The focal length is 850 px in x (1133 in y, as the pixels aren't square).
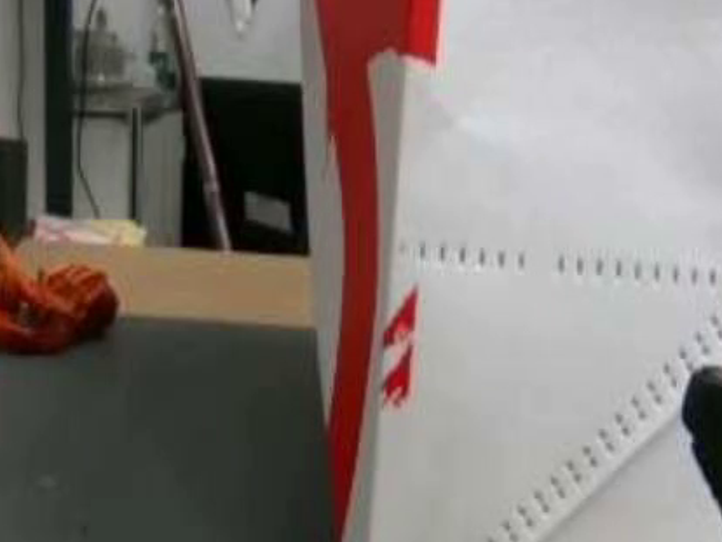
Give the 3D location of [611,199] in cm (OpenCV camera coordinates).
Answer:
(5.9, -1.2, 21.3)

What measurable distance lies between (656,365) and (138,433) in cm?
25.1

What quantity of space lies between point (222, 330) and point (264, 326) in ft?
0.098

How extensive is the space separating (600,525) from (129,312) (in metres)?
0.438

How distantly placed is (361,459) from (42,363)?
0.966ft

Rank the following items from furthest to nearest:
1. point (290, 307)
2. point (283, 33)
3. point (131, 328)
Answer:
point (283, 33)
point (290, 307)
point (131, 328)

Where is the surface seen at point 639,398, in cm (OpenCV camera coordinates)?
(6.8, 2.4, 21.9)

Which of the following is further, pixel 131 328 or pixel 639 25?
pixel 131 328

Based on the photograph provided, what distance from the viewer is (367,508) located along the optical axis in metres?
0.221

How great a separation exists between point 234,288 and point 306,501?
1.174 feet

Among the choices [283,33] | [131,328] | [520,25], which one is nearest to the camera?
[520,25]

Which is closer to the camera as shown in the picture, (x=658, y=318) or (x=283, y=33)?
(x=658, y=318)

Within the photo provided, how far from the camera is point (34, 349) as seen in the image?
0.478m

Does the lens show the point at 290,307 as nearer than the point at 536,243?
No

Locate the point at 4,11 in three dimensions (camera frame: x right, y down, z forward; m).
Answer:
(-0.496, -0.271, 1.151)

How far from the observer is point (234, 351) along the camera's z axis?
0.513m

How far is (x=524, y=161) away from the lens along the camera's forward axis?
21.0cm

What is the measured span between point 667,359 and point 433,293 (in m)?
0.059

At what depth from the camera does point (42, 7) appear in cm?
130.4

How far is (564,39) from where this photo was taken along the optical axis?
8.20 inches

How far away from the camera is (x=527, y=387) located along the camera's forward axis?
0.709 ft

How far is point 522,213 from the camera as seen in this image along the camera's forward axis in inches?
8.32

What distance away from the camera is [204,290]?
26.77 inches
